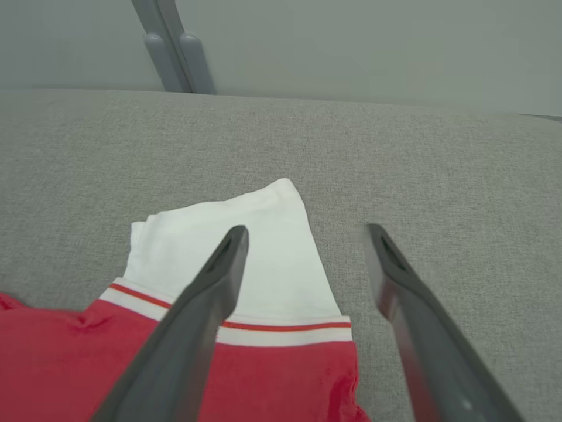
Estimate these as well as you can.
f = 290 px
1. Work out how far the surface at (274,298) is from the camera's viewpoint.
approximately 8 inches
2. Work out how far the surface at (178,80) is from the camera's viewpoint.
approximately 24 inches
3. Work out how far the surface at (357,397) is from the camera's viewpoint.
approximately 7 inches
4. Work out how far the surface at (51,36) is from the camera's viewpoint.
approximately 21 inches
